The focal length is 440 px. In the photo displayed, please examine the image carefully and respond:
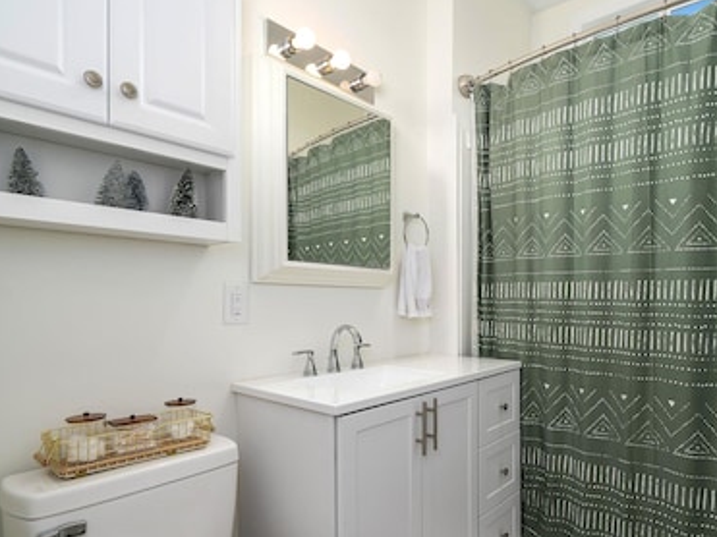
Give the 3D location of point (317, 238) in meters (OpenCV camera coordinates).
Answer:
(-0.12, -0.09, 1.62)

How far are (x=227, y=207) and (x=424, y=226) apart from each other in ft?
3.18

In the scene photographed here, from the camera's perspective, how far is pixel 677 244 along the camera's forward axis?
1363mm

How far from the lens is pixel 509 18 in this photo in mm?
2342

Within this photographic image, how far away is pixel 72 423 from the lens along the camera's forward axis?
112cm

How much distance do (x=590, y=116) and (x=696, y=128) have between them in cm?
40

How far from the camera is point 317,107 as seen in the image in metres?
1.66

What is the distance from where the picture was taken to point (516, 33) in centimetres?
238

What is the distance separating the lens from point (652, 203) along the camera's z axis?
145 cm

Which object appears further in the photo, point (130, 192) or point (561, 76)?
point (561, 76)

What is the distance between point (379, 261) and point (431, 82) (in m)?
0.93

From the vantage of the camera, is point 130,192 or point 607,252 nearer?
point 130,192

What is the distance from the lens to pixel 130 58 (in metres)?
1.16

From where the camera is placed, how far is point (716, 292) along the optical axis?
4.14 ft

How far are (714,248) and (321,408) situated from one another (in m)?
1.33

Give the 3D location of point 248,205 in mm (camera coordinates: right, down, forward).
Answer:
(-322, -187, 1542)

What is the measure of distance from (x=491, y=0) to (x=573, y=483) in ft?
7.51

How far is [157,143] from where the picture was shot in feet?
3.95

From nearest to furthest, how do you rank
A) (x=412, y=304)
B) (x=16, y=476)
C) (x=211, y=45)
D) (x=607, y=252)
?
1. (x=16, y=476)
2. (x=211, y=45)
3. (x=607, y=252)
4. (x=412, y=304)

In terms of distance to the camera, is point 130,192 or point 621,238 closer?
point 130,192

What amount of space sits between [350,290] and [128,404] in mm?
822

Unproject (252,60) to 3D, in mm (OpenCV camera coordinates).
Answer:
(-306, -648, 1595)

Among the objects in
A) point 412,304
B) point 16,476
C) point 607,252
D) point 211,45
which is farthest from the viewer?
point 412,304
